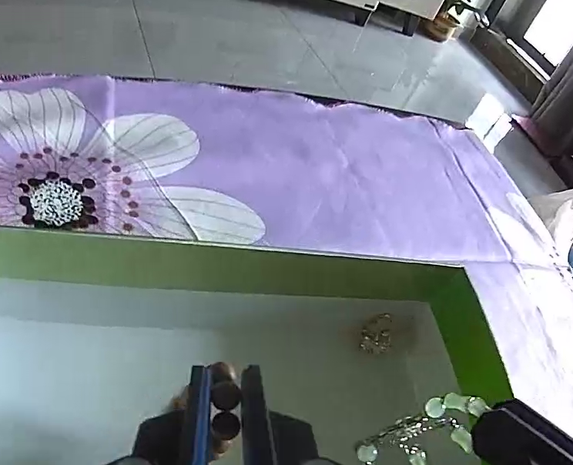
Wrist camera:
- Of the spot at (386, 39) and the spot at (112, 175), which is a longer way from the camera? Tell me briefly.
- The spot at (386, 39) sits farther back.
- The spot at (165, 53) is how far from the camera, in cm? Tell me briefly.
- 126.1 cm from the camera.
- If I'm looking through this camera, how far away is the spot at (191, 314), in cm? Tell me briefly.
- About 22.9 cm from the camera.
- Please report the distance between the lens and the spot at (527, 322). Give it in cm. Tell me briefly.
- Its depth is about 36.7 cm.
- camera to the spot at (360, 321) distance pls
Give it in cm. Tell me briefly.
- Roughly 27.1 cm from the viewpoint.
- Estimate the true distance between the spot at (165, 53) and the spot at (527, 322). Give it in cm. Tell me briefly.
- Roughly 120.4 cm.
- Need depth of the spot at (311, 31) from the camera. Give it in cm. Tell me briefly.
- Approximately 172.7 cm.
